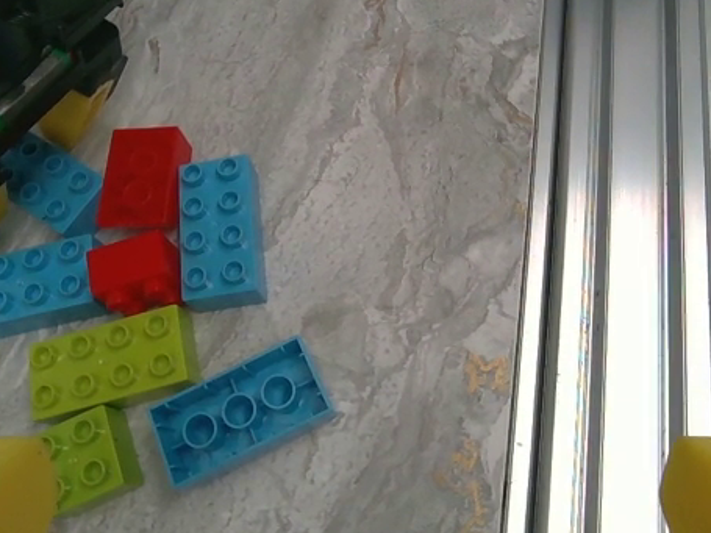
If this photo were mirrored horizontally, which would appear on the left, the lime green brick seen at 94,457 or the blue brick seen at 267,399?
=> the blue brick
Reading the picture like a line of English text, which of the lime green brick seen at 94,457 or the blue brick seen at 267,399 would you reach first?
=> the lime green brick
